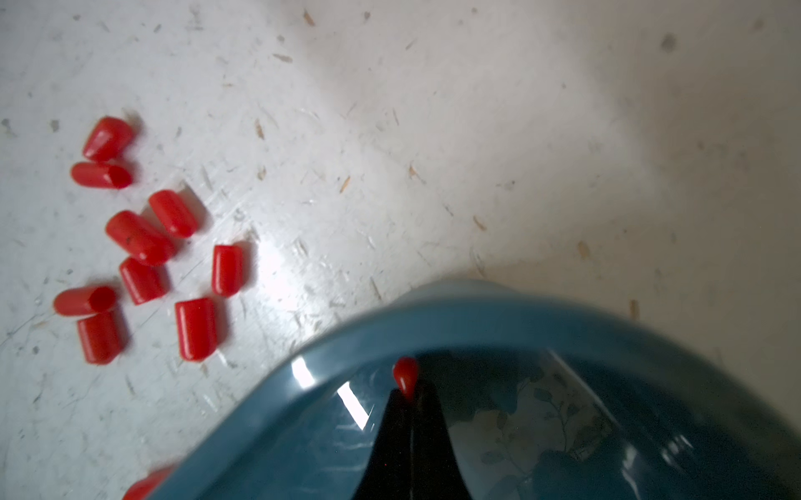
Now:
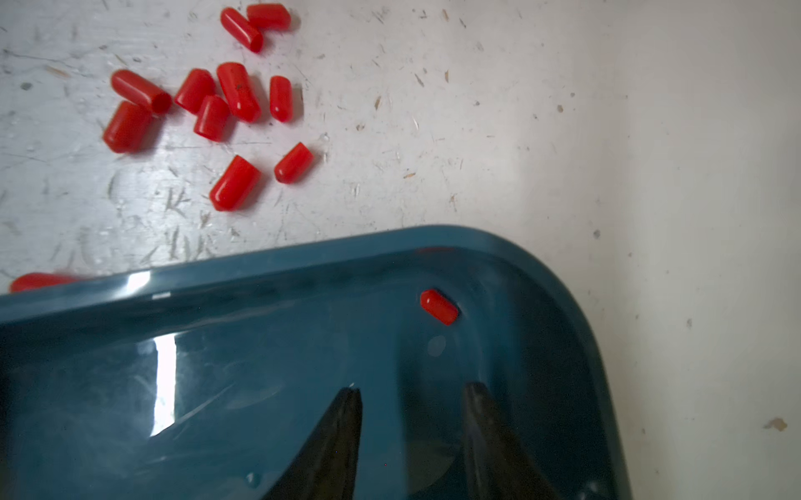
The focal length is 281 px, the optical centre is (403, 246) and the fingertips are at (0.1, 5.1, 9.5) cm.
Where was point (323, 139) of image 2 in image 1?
[239, 218]
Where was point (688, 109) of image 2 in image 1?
out of view
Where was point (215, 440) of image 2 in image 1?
out of view
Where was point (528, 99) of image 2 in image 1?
out of view
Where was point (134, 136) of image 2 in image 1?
[108, 341]
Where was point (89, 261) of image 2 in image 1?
[160, 451]
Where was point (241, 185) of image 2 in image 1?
[201, 325]
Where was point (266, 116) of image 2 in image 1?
[178, 240]
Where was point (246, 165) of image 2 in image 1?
[191, 305]
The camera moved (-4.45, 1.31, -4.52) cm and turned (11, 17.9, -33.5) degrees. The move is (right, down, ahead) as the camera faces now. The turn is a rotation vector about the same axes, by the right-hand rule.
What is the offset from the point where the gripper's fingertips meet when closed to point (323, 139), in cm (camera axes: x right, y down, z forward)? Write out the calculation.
In image 1: (239, 218)
Lens distortion: small
Without the rotation = (239, 218) rotated by (-11, -17.9, 33.5) degrees = (147, 136)
Disparity in x = 147 - 323 = -176 px
Pixels from centre = 147 - 403 = -256 px
Depth = (focal length × move right - pixels from centre × move ahead) / disparity = (281 × (-4.45) - (-256) × (-4.52)) / (-176) = (-1250.45 - 1157.12) / (-176) = -2407.57 / (-176) = 13.7 cm
Right of the camera ≈ -3.9 cm
Down from the camera ≈ -4.8 cm
From the fingertips = (right, down, depth) - fingertips = (-3.9, -4.8, 13.7) - (0.1, 5.1, 9.5) = (-4.0, -9.9, 4.2) cm
If I closed now, would that point be between the fingertips? no
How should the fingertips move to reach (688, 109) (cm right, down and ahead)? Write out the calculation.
In image 1: out of view, so can't triangulate
Estimated depth ≈ 18.4 cm
Right of the camera ≈ 18.7 cm
Down from the camera ≈ -8.4 cm
From the fingertips = (right, down, depth) - fingertips = (18.7, -8.4, 18.4) - (0.1, 5.1, 9.5) = (18.6, -13.5, 8.9) cm
If I closed now, would that point be between the fingertips? no
